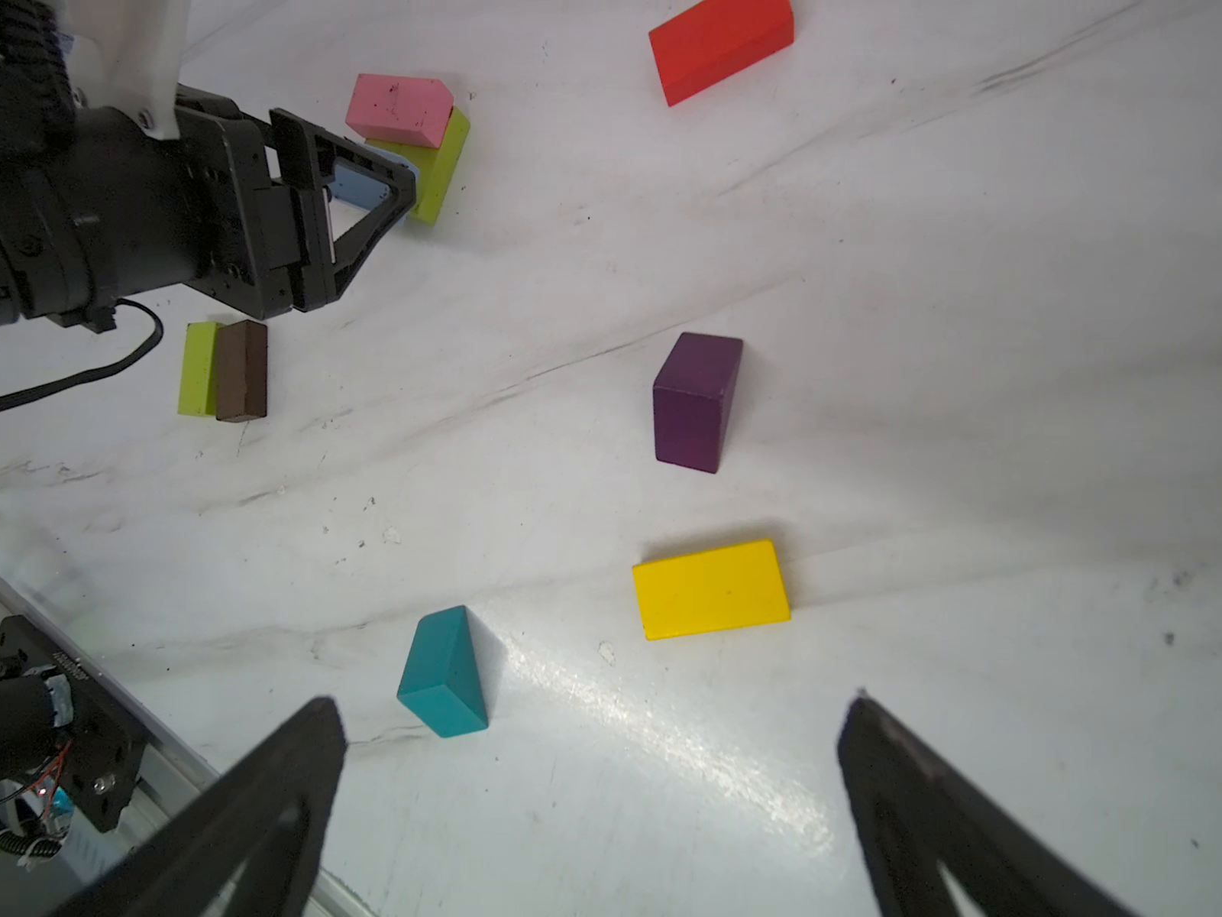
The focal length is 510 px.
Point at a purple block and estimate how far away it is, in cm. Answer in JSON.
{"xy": [696, 400], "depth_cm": 20.8}
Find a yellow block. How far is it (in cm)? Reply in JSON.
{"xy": [711, 590], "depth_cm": 21.1}
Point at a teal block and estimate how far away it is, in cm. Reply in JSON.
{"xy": [444, 675], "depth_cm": 24.2}
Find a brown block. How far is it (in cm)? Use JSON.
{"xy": [240, 371], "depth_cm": 33.4}
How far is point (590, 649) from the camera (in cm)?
24.4
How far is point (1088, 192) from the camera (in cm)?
18.9
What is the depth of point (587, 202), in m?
0.267
